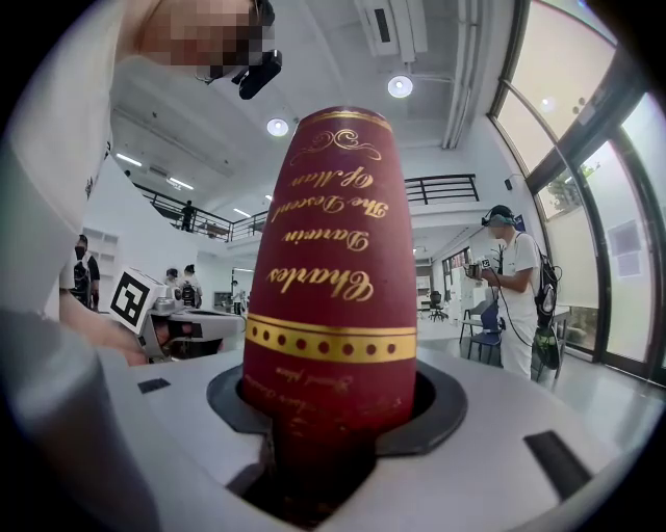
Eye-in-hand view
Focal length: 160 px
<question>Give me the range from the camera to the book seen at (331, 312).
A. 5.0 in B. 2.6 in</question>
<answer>B</answer>
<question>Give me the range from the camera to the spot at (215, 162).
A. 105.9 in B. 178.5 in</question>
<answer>B</answer>
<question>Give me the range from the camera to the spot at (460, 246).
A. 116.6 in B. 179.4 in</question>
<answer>B</answer>
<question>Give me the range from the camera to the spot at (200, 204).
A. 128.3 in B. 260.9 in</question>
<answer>B</answer>
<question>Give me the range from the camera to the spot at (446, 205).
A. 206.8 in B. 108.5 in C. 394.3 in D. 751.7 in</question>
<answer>B</answer>
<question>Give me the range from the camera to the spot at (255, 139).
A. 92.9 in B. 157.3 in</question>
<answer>B</answer>
